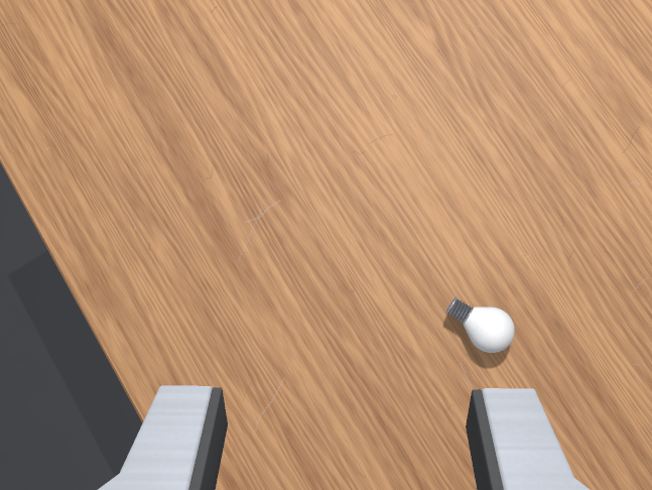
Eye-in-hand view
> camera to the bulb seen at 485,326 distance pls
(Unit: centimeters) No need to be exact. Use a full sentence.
Relative to the camera, the bulb seen at 485,326 sits at a depth of 36 cm.
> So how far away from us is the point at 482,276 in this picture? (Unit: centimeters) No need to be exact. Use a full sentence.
The distance from the camera to the point at 482,276 is 39 cm.
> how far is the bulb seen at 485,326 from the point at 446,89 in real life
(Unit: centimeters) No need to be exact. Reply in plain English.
Straight-line distance, the point at 446,89 to the bulb seen at 485,326: 15 cm.
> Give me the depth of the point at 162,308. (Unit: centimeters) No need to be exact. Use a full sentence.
The point at 162,308 lies at roughly 41 cm from the camera.
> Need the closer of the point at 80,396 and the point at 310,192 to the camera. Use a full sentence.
Comparing how far the point at 80,396 and the point at 310,192 are from the camera, the nearer is the point at 310,192.
